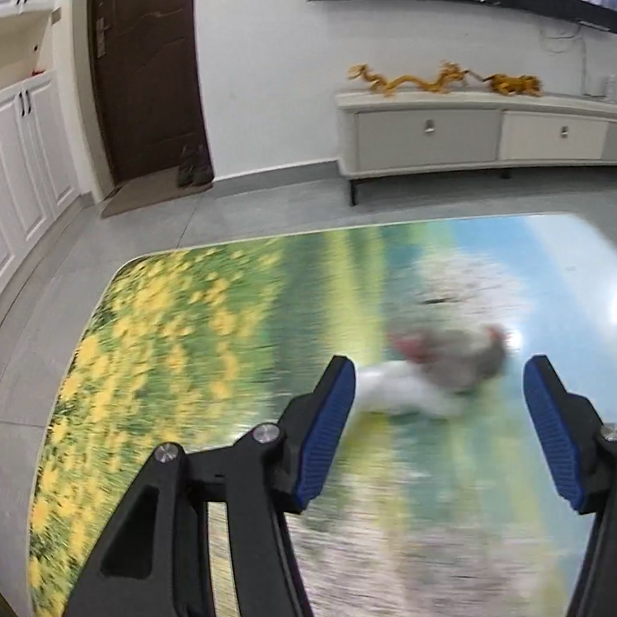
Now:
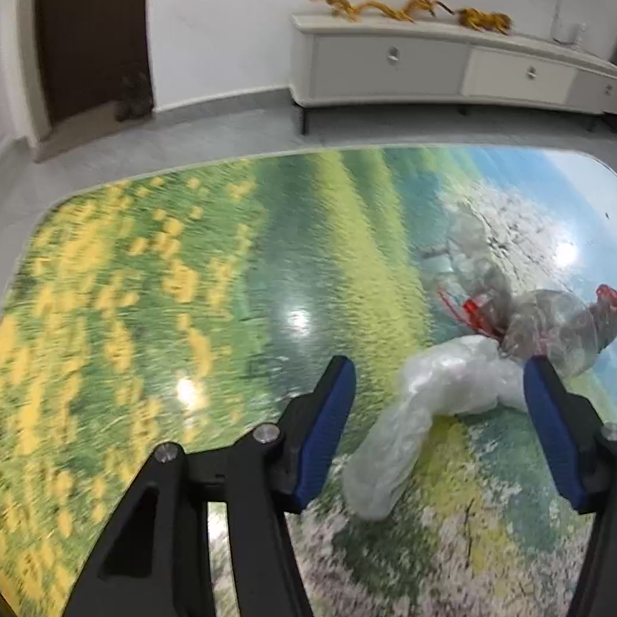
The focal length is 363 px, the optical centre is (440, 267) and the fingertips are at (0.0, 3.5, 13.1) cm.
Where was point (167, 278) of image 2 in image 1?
[213, 319]
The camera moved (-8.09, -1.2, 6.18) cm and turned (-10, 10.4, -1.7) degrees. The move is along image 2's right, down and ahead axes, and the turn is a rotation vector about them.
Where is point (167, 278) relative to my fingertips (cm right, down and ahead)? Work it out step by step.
In image 1: (213, 319)
Lens distortion: significant, but it mostly cancels in the depth
With the camera's turn undone = (213, 319) rotated by (10, -10.4, 1.7) degrees = (110, 249)
Disparity in x = 110 − 167 = -57 px
Pixels from centre = 110 − 440 = -330 px
Depth = (focal length × move right − pixels from centre × move ahead) ÷ disparity = (363 × (-8.09) − (-330) × 6.18) ÷ (-57) = (-2936.67 − (-2039.4)) ÷ (-57) = -897.27 ÷ (-57) = 15.7 cm
Right of the camera ≈ -14.9 cm
Down from the camera ≈ 0.6 cm
From the fingertips = (right, down, depth) − fingertips = (-14.9, 0.6, 15.7) − (0.0, 3.5, 13.1) = (-14.9, -2.9, 2.6) cm
Between the fingers? no
